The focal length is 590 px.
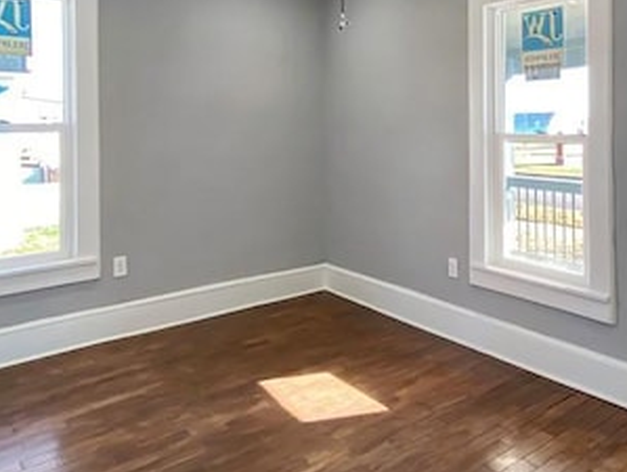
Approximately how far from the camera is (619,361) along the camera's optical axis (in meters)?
2.84

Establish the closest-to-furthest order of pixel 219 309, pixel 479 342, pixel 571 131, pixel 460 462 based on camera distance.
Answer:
pixel 460 462 → pixel 571 131 → pixel 479 342 → pixel 219 309

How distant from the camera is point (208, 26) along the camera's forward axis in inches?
163

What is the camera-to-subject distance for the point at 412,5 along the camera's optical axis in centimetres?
379

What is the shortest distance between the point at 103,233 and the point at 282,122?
146 centimetres

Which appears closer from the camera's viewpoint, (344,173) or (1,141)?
(1,141)

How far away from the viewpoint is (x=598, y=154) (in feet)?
9.17

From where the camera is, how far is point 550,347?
3.18 m

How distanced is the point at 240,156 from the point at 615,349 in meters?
2.82

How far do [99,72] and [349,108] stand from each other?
171cm

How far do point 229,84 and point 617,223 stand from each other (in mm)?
2801

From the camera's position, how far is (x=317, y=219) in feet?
16.0

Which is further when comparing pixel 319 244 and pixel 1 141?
pixel 319 244

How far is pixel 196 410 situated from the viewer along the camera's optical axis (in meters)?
3.14

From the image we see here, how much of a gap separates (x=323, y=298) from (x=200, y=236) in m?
1.06

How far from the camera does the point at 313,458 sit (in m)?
2.65

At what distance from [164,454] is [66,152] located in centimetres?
196

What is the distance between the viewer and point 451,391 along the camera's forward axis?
10.3ft

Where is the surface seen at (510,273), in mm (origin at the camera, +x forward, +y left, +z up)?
(3371, -1155, -213)

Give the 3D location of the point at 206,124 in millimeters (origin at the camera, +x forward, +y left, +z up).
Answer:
(4268, 717, 800)

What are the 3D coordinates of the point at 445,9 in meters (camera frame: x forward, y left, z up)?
(3.54, -0.84, 1.45)

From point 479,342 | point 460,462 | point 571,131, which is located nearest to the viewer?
point 460,462

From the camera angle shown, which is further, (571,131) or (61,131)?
(61,131)
